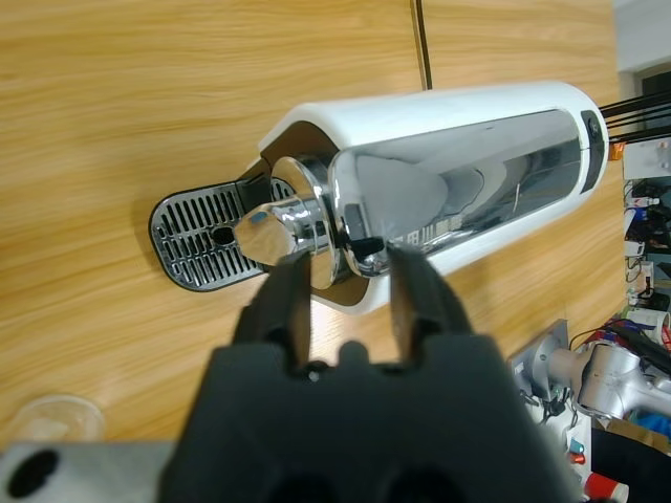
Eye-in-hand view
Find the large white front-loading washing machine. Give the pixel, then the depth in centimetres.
not in view

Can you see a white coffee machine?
yes

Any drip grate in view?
yes

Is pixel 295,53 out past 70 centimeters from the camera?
no

